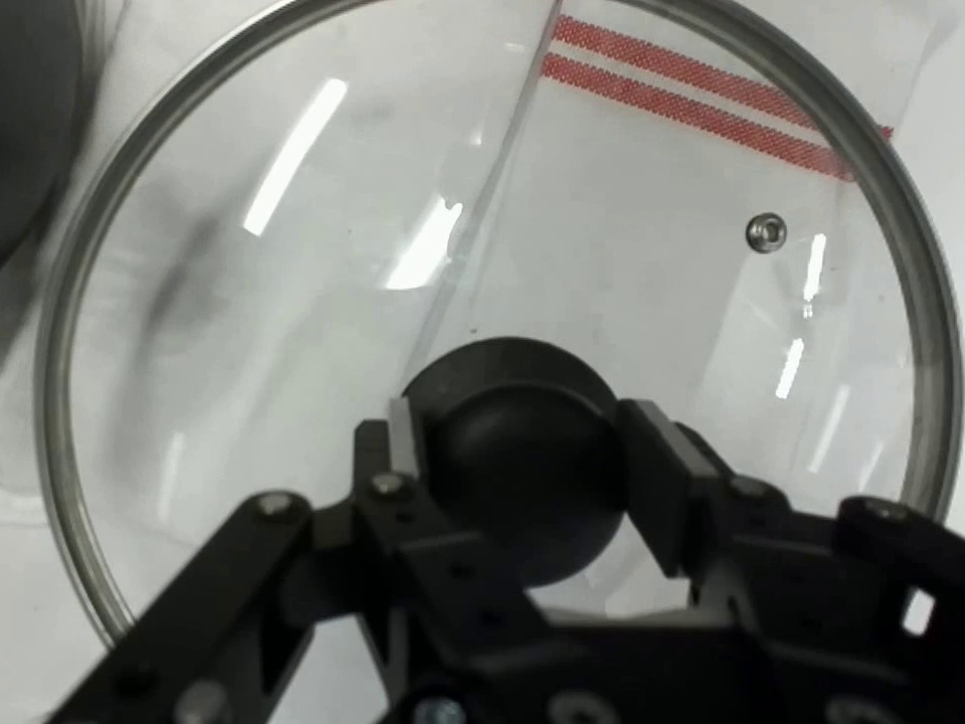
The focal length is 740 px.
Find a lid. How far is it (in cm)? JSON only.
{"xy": [382, 197], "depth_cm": 28.1}
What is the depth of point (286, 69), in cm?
27.3
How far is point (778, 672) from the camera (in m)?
0.08
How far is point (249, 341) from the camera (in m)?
0.28
